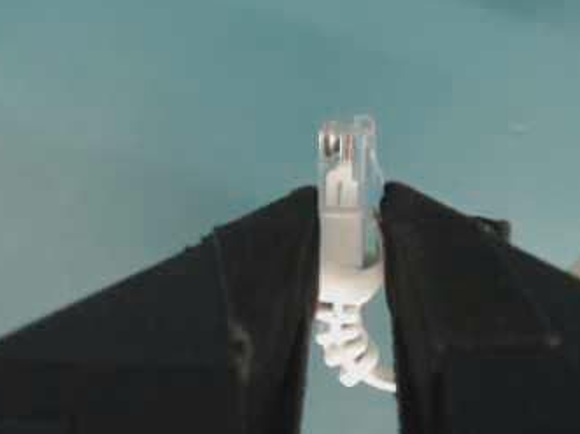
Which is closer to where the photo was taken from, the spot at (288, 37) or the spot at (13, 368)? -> The spot at (13, 368).
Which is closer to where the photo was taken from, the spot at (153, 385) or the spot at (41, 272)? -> The spot at (153, 385).
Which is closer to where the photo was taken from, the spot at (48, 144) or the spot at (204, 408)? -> The spot at (204, 408).
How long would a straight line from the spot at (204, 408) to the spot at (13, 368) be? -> 0.6 inches.
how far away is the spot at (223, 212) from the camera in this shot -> 9.6 inches.
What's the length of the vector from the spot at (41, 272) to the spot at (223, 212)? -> 1.8 inches.
